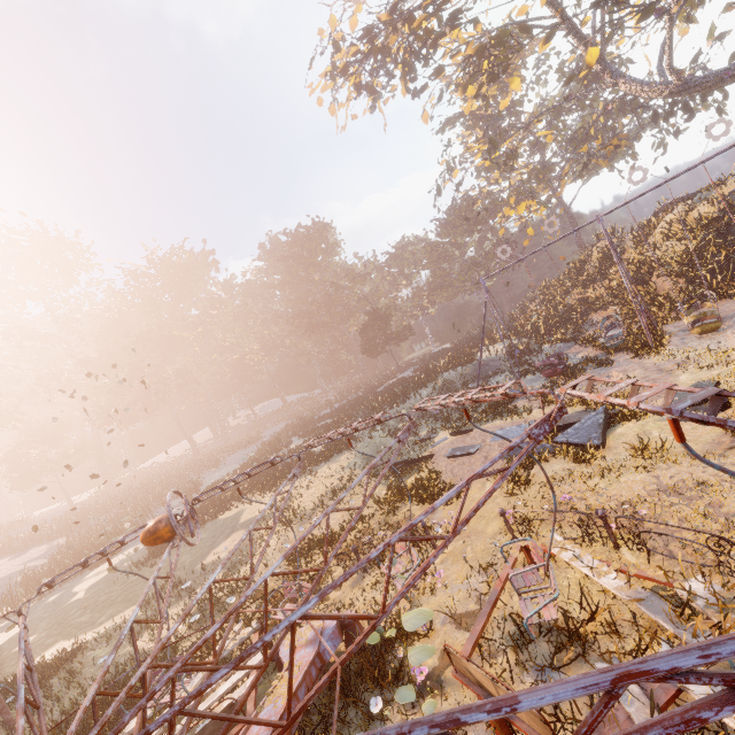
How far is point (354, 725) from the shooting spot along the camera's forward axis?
571cm

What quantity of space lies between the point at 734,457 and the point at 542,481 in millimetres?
3716

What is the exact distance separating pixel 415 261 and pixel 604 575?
210ft

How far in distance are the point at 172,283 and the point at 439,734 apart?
3016 inches

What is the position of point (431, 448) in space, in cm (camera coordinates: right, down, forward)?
(299, 379, 1722)

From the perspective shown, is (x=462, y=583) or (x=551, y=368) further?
(x=551, y=368)

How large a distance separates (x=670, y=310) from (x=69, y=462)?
238 ft

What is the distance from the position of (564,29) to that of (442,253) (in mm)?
34531

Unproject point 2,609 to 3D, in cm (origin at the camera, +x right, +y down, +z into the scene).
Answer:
(-2014, 1335, 2030)

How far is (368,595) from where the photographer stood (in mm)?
8547

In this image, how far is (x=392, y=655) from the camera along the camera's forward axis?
651cm

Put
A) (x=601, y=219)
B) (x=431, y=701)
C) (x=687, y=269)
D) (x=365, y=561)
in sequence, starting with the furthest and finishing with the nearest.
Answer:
1. (x=687, y=269)
2. (x=601, y=219)
3. (x=431, y=701)
4. (x=365, y=561)

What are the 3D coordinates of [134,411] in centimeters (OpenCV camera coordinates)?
(-3514, 668, 5553)

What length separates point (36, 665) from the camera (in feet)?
39.0

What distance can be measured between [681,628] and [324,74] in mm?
26812

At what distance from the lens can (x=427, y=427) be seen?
1984cm

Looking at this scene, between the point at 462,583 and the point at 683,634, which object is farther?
the point at 462,583

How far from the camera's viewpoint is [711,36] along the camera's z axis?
22.9 meters

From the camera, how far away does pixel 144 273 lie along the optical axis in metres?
57.8

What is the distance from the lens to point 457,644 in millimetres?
6148

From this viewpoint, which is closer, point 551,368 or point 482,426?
point 482,426

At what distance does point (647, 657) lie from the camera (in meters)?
1.27

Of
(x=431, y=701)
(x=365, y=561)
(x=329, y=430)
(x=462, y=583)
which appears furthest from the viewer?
(x=329, y=430)
